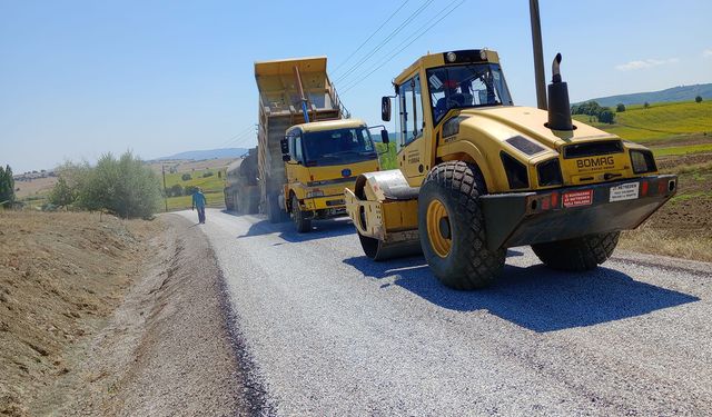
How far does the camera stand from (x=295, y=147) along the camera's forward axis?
16.1 m

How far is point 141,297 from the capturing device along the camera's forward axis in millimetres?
11453

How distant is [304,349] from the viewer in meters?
5.43

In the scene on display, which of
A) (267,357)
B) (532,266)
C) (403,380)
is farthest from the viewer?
(532,266)

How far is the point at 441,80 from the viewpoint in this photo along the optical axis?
797 cm

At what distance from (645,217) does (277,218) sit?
1487 cm

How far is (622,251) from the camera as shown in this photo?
8.40m

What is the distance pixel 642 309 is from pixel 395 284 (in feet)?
10.1

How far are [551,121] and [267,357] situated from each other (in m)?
3.72

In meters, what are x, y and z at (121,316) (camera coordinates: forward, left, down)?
(10.05, 3.87, 1.78)

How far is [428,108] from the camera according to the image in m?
7.95

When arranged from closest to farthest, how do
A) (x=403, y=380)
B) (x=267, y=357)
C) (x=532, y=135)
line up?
(x=403, y=380) < (x=267, y=357) < (x=532, y=135)

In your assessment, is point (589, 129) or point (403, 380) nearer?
point (403, 380)

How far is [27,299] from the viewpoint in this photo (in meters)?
9.09

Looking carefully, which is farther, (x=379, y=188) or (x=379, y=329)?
(x=379, y=188)

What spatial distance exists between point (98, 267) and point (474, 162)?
32.2 ft

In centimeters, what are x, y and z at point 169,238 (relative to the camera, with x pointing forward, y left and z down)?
(2200, 674, 109)

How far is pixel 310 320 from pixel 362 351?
132cm

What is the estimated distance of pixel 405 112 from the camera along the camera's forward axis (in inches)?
344

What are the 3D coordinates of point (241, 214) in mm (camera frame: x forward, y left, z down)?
(30141, 5648, 276)

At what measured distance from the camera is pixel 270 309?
7.15 metres

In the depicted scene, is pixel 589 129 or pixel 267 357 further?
pixel 589 129

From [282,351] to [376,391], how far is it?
144cm
